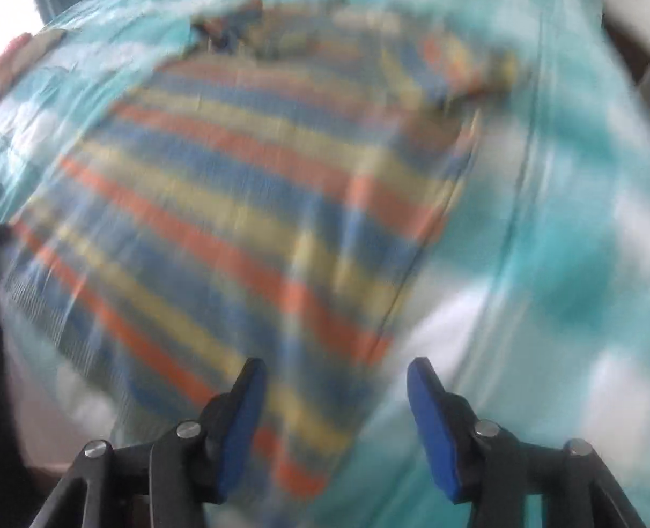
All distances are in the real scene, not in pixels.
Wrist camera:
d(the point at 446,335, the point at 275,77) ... 27 cm.
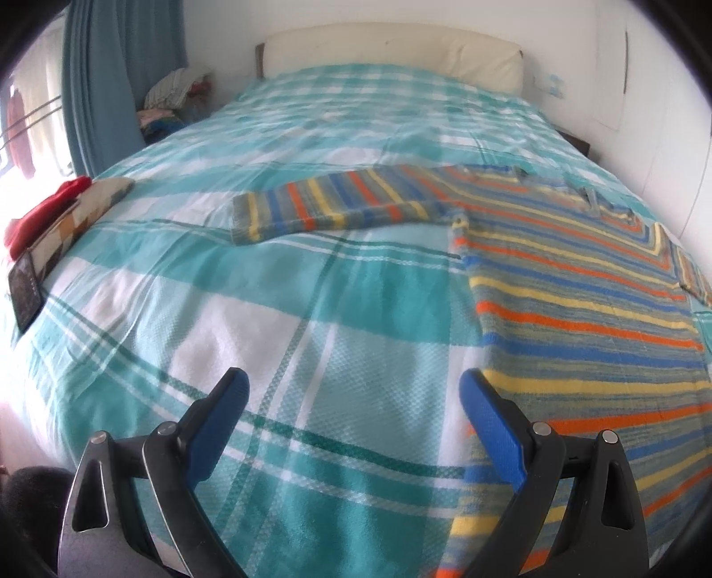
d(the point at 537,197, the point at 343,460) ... 37 cm.
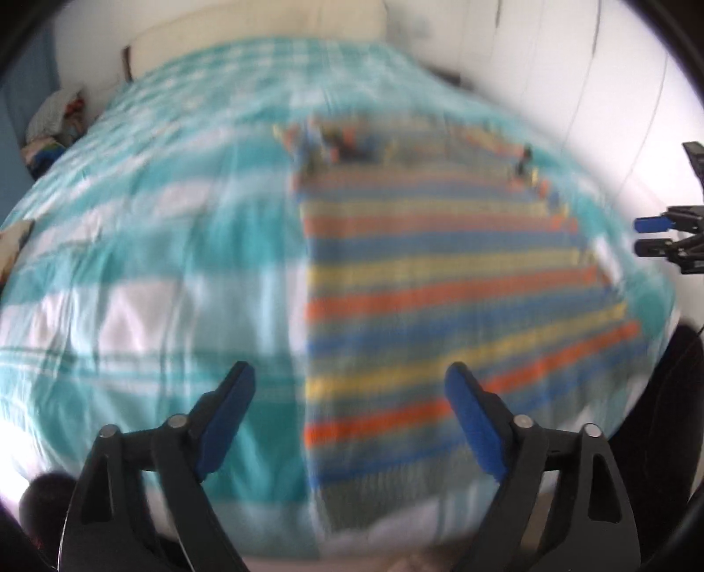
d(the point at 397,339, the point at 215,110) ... 65 cm.
